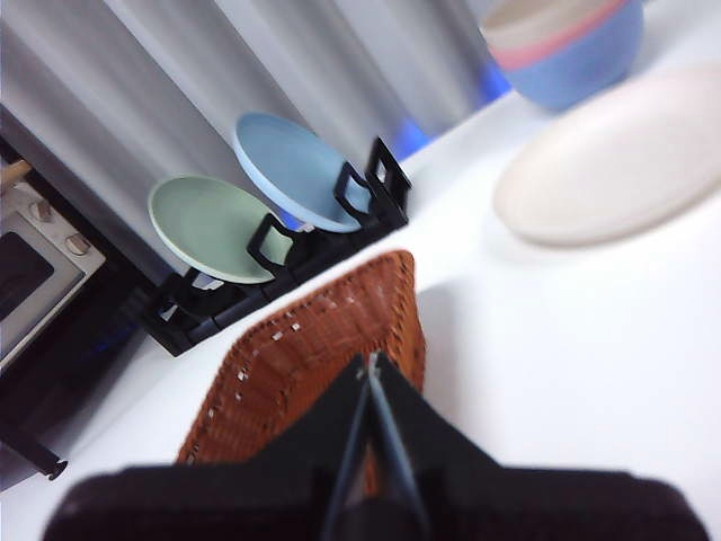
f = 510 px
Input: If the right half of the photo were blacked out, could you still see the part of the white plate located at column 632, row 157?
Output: no
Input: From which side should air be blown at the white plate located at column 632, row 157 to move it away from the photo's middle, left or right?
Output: left
